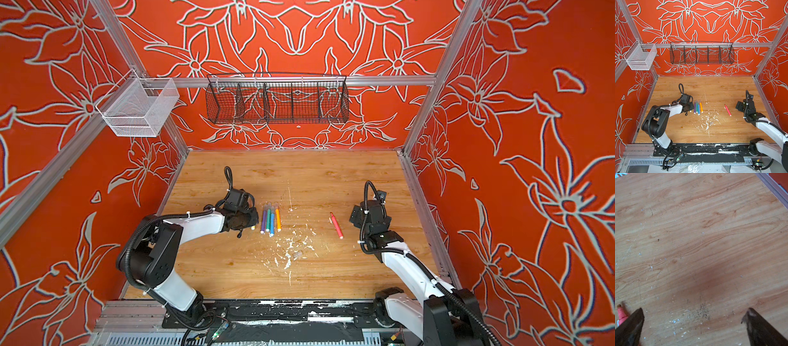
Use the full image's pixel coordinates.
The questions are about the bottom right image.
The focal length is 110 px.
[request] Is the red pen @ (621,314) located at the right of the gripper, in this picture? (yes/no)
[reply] No.
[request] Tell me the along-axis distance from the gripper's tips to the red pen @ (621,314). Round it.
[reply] 6 centimeters.
